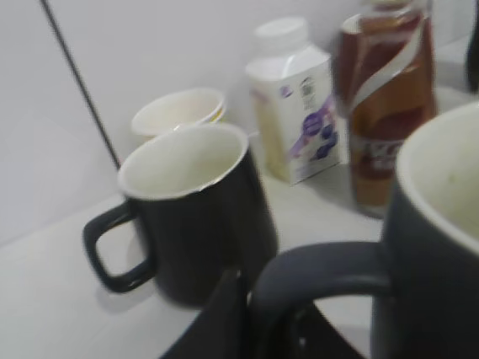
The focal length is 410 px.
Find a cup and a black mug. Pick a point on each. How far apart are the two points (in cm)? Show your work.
Cup: pixel (175, 111), depth ≈ 33.7 cm
Black mug: pixel (192, 162), depth ≈ 28.4 cm
Gap in the image plane ≈ 4.9 cm
Depth gap = 33.7 - 28.4 = 5.3 cm
Distance = √(gap in the image plane² + depth gap²) = √(4.9² + 5.3²) = 7.2 cm
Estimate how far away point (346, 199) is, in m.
0.32
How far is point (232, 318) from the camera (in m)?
0.09
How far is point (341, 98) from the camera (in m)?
0.42
